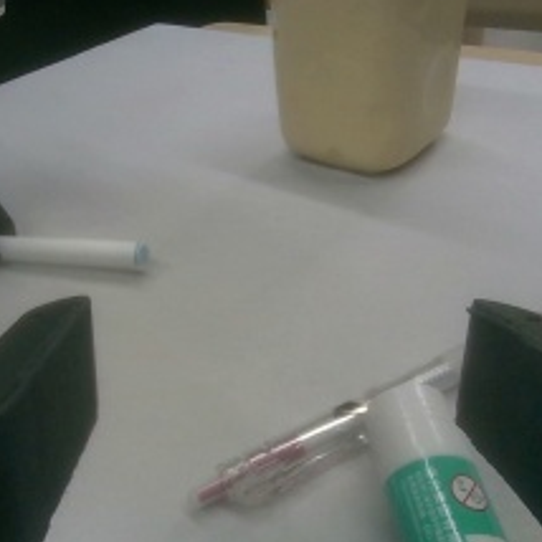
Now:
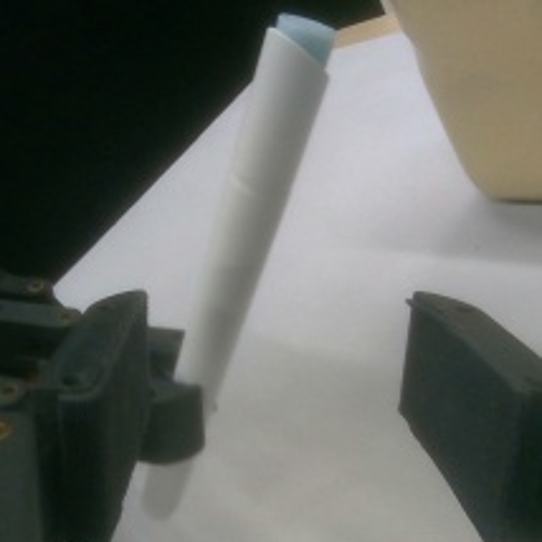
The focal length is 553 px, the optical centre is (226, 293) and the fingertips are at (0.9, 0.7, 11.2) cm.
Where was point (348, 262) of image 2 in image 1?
[180, 168]
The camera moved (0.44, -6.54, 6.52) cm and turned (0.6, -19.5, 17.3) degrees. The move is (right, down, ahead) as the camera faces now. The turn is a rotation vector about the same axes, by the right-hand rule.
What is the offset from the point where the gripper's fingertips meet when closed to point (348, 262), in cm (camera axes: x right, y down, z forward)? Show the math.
Match in image 1: (180, 168)
Lens distortion: small
Without the rotation = (180, 168) rotated by (-0.6, 19.5, -17.3) degrees = (333, 163)
Shift in y = 163 − 262 = -99 px
Pixels from centre = 163 − 293 = -130 px
Depth = (focal length × move down − pixels from centre × move ahead) ÷ shift = (553 × (-6.54) − (-130) × 6.52) ÷ (-99) = (-3616.62 − (-847.6)) ÷ (-99) = -2769.02 ÷ (-99) = 28.0 cm
Right of the camera = (x − centre x) × depth ÷ focal length = (348 − 226) × 28.0 ÷ 553 = 6.2 cm
Down from the camera = (y − centre y) × depth ÷ focal length = (262 − 293) × 28.0 ÷ 553 = -1.6 cm
Offset = (right, down, depth) − fingertips = (6.2, -1.6, 28.0) − (0.9, 0.7, 11.2) = (5.3, -2.3, 16.8) cm
Between the fingers? no
